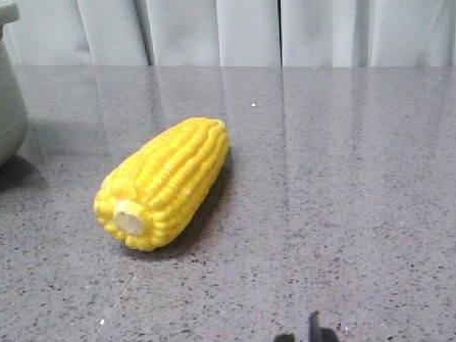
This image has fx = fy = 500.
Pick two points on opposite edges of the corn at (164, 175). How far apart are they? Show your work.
Actual size ≈ 4.9 cm
Edge pixels: (139, 150), (197, 208)
Size in pixels = √((197 − 139)² + (208 − 150)²) = 82 px
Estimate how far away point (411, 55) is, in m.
0.714
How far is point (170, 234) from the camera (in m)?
0.281
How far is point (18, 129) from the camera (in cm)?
39.1
